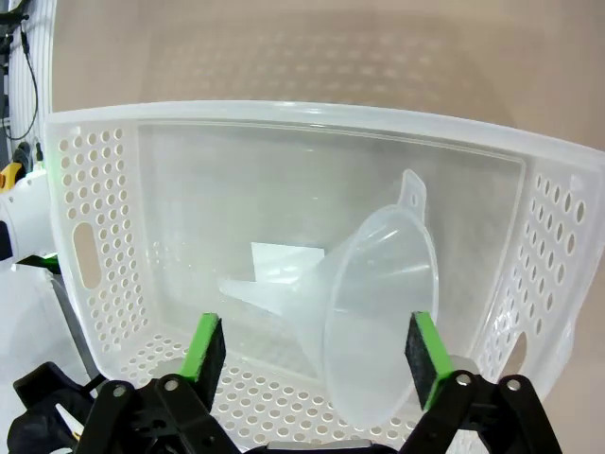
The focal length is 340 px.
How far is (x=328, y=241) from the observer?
205 millimetres

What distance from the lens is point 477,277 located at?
17.6 centimetres

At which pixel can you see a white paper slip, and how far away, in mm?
[284, 260], 221 mm

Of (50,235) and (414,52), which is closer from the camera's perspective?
(414,52)

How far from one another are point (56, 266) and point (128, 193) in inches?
16.04

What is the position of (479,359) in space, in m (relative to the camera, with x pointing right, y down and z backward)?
(0.112, 0.082, -0.190)

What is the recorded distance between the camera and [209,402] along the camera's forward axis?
104 millimetres

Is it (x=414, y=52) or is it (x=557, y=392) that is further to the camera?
(x=557, y=392)

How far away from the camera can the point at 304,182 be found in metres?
0.20

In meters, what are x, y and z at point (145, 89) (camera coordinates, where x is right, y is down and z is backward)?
(-0.119, -0.105, -0.219)

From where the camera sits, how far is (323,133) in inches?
7.21

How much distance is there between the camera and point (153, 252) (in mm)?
270

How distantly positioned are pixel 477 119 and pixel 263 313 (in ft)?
0.62

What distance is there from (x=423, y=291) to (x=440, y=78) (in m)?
0.12

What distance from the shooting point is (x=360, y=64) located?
16.2cm

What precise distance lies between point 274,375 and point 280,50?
0.23 metres

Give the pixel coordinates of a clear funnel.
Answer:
(377,312)

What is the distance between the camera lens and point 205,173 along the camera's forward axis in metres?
0.22

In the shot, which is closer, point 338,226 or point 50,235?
point 338,226
